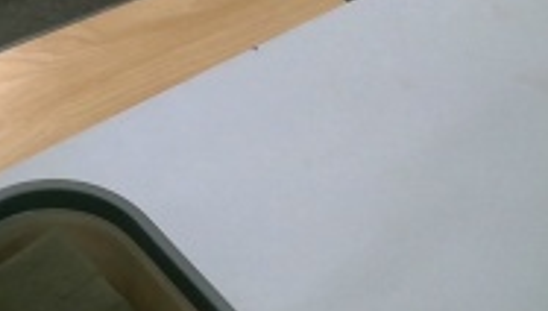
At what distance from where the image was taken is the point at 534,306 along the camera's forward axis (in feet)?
1.11

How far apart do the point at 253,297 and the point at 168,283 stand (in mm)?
105

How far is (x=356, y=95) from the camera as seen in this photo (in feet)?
1.37

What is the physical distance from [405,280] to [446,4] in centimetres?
25.7

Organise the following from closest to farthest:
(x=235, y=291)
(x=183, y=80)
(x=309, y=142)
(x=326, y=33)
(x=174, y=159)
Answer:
(x=235, y=291)
(x=174, y=159)
(x=309, y=142)
(x=183, y=80)
(x=326, y=33)

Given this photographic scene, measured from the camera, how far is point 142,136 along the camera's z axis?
0.35m

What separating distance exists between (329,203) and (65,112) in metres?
0.17

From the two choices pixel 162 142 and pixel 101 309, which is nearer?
pixel 101 309

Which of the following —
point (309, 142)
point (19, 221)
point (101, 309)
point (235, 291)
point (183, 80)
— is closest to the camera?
point (101, 309)

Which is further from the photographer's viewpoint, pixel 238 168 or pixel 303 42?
pixel 303 42

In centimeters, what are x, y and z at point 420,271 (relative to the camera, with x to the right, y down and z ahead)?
(7.4, 6.0, 33.6)

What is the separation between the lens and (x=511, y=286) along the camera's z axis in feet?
1.12

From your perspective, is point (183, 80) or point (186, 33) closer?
point (183, 80)

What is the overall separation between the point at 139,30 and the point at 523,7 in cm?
29.5

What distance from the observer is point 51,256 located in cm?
17.4

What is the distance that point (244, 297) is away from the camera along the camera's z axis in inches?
11.84

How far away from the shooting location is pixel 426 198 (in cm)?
37.1

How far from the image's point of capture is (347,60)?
0.44 metres

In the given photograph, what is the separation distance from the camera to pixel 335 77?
16.68 inches

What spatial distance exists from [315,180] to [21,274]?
216 mm

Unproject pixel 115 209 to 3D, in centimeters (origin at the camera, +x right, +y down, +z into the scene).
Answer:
(-5.3, 1.8, 20.8)

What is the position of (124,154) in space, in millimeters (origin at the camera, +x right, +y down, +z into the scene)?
(-82, -1, 342)

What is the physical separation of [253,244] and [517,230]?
15.1 centimetres
